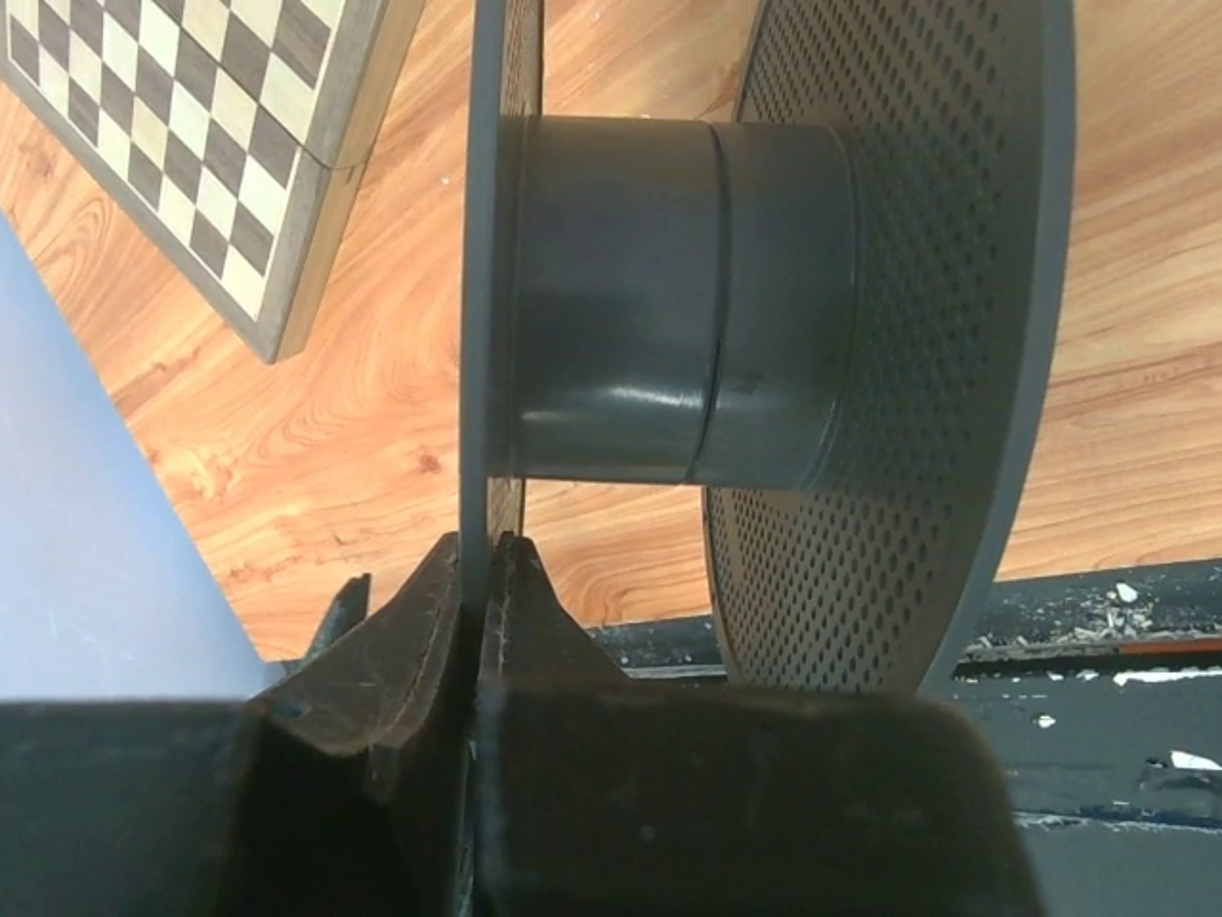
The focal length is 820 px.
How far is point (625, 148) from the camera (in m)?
0.149
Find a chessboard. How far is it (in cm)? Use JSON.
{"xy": [209, 100], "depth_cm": 41.4}
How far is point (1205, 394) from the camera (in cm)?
23.7
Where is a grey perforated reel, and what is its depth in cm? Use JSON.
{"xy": [766, 285], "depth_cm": 14.4}
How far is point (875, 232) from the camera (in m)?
0.138
